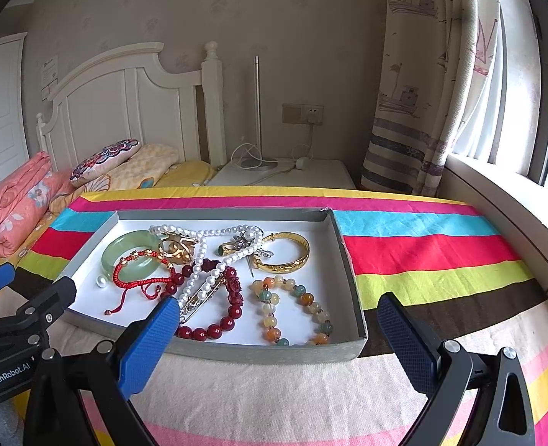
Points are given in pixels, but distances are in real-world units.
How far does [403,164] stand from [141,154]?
3.350 ft

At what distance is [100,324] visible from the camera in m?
0.14

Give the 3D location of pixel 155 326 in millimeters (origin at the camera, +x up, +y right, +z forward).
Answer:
(-42, -49, 81)

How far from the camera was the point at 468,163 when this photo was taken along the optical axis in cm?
38.8

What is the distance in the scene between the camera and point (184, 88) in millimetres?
874

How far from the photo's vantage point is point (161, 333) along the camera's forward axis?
0.09 meters

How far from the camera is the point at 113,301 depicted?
185 mm

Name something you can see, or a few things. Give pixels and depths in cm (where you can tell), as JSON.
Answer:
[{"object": "multicolour bead bracelet", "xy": [297, 315]}, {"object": "green jade bangle", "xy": [132, 245]}, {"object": "striped cloth", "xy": [431, 246], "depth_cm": 25.1}, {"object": "curtain", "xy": [423, 92], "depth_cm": 52.4}, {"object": "pearl necklace", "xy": [201, 254]}, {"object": "shallow grey box", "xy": [262, 351], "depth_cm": 13.1}]

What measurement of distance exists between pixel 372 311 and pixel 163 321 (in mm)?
165

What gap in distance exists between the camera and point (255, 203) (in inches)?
13.86

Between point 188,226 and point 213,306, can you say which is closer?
point 213,306

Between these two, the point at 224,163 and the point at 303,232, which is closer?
the point at 303,232

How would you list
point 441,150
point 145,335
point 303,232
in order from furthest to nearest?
point 441,150 > point 303,232 > point 145,335

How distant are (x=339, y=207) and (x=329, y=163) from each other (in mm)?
685

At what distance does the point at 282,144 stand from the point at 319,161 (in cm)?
17.9

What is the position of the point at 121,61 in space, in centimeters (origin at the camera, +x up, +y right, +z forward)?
(81.7, -77.1, 78.8)

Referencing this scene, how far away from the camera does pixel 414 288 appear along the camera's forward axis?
7.76 inches

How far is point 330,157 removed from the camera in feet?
3.33
